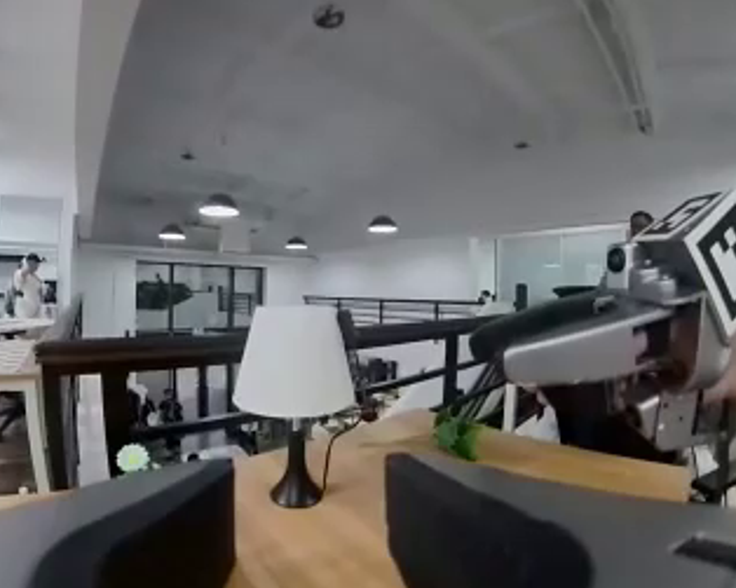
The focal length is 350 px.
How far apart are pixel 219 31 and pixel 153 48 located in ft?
2.158

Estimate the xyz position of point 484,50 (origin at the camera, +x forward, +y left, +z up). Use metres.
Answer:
(2.985, -1.183, 2.292)

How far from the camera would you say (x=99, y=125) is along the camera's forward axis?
164.4 centimetres

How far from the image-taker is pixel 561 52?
292.1 cm

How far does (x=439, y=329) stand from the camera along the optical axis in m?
1.538

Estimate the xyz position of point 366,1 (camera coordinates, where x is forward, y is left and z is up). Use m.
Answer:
(2.323, -0.080, 2.296)

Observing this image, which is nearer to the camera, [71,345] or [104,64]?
[71,345]

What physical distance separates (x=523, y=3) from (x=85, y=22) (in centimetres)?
306.3

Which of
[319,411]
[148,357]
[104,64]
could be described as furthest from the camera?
[104,64]

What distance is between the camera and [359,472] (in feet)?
2.375

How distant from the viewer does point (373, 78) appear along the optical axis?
3409 mm

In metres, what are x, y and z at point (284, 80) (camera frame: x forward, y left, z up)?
(3.278, 0.801, 2.241)

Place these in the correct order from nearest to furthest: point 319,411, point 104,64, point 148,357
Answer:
point 319,411 < point 148,357 < point 104,64

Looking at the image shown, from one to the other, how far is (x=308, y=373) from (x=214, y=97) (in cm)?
399.0

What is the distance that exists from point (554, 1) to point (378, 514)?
3.543 meters

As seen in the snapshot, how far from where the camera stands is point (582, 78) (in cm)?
329.7

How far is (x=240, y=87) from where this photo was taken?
10.768ft

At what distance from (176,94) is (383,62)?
7.362ft

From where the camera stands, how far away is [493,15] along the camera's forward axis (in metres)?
2.506

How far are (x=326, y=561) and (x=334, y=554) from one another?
0.062ft

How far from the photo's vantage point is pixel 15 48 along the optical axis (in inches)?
78.65
